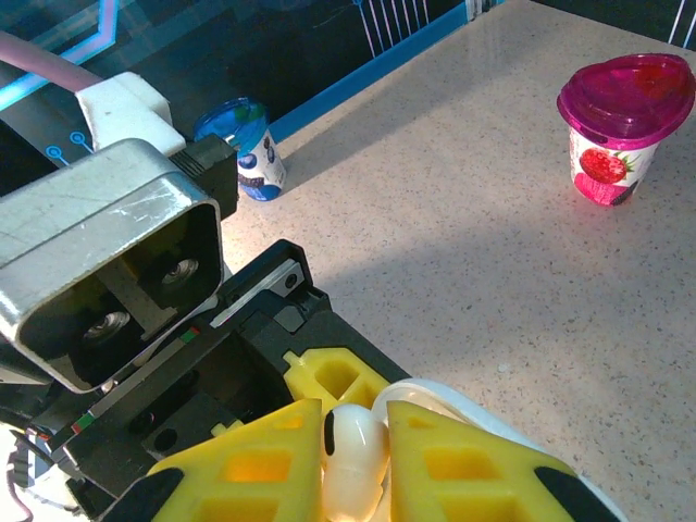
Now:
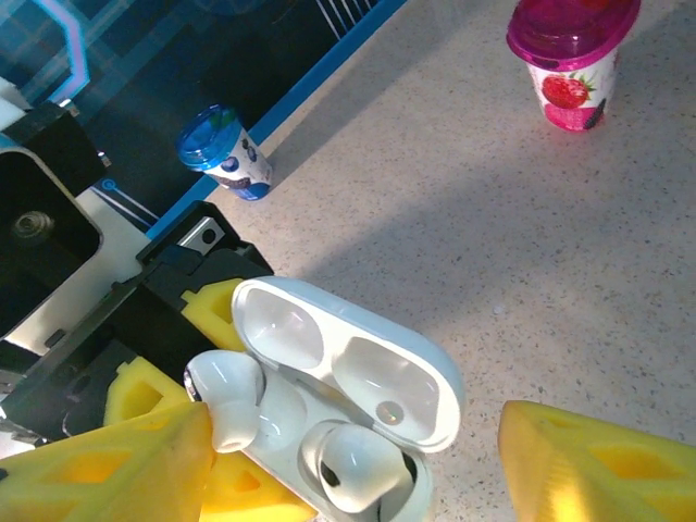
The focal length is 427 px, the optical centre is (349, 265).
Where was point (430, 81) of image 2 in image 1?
[462, 120]
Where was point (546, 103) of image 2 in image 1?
[579, 172]
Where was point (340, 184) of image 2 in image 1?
[356, 204]
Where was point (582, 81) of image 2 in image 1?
[624, 161]
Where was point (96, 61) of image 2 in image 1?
[127, 24]
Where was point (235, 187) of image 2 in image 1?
[247, 185]
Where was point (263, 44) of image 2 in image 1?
[300, 45]
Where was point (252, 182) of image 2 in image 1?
[265, 183]
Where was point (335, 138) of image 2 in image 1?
[357, 156]
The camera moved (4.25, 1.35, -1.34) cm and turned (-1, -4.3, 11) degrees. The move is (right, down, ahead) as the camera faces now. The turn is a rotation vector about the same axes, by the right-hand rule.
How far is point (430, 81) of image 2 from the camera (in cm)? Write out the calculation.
Same point in image 1: (462, 120)
Lens distortion: small
Corrected for the turn = (462, 120) rotated by (1, 4.3, -11) degrees = (466, 86)
Parallax in x = 466 - 430 = 36 px
Pixels from centre = 466 - 349 = 117 px
Depth = (focal length · move right - pixels from centre · move ahead) / parallax = (427 · 4.25 - 117 · (-1.34)) / 36 = (1814.75 - (-156.78)) / 36 = 1971.53 / 36 = 54.8 cm
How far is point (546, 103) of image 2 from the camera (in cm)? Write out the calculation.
Same point in image 1: (579, 172)
Lens distortion: small
Corrected for the turn = (579, 172) rotated by (1, 4.3, -11) degrees = (599, 113)
Parallax in x = 599 - 546 = 53 px
Pixels from centre = 599 - 349 = 250 px
Depth = (focal length · move right - pixels from centre · move ahead) / parallax = (427 · 4.25 - 250 · (-1.34)) / 53 = (1814.75 - (-335)) / 53 = 2149.75 / 53 = 40.6 cm
